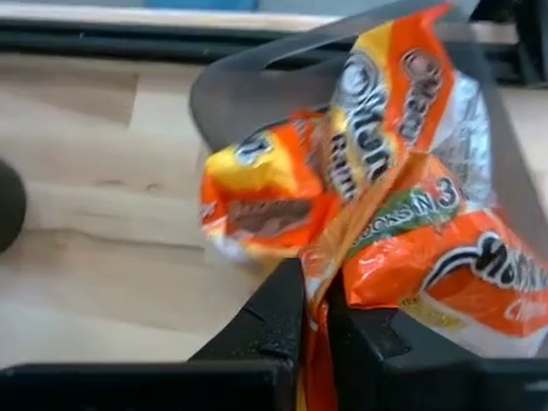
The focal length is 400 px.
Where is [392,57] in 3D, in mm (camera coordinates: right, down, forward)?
(44, -54, 149)

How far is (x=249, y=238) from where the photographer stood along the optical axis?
156 millimetres

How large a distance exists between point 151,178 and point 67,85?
0.338 ft

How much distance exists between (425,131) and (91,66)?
0.881 ft

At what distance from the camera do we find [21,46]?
1.033 feet

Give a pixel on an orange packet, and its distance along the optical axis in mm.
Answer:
(380,126), 138 mm

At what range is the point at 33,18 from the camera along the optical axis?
0.314m

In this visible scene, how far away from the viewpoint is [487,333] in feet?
0.337

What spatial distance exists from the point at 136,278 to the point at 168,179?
0.072m

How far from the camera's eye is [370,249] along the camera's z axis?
0.291 ft

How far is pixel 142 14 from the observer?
0.297m

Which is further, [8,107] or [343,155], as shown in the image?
[8,107]

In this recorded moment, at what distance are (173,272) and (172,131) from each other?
99 millimetres

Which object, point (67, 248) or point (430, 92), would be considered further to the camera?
point (67, 248)

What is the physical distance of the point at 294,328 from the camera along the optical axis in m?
0.068

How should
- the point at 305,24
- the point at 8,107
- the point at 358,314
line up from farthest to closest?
the point at 8,107 → the point at 305,24 → the point at 358,314

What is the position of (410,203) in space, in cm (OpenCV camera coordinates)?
(3.3, 0.0, 9.7)

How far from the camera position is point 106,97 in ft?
0.996
